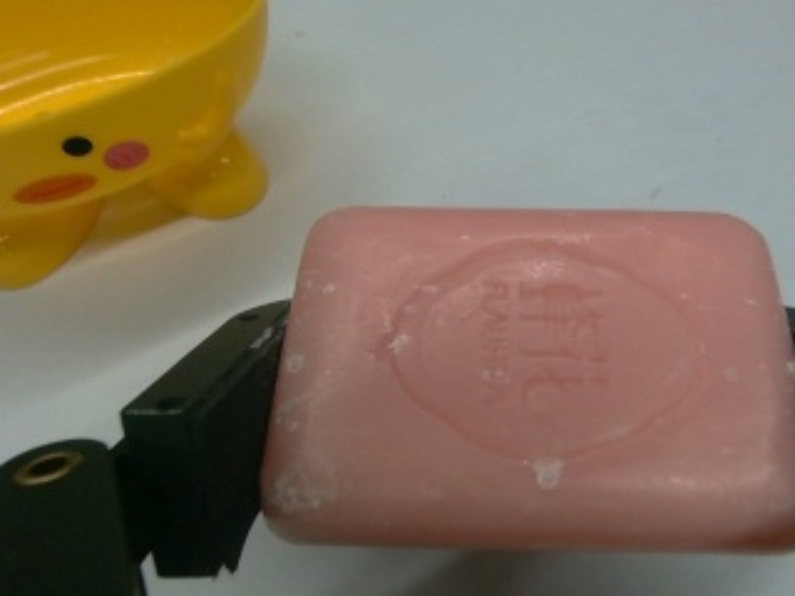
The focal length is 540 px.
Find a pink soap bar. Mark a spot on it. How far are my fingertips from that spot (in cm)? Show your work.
Where the fingertips would meet: at (515, 334), depth ≈ 11.4 cm
Pink soap bar: at (540, 398), depth ≈ 7.3 cm
Ahead = object depth - fingertip depth = 7.3 - 11.4 = -4.1 cm
Right of the fingertips ≈ 0.0 cm
Down from the fingertips ≈ 0.6 cm
Distance = √(ahead² + right² + down²) = √((-4.1)² + 0.0² + 0.6²) = 4.1 cm
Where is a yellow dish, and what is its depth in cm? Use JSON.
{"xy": [73, 132], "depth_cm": 11.5}
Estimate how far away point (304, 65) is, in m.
0.207
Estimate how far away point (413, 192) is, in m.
0.175
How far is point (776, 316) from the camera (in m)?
0.079
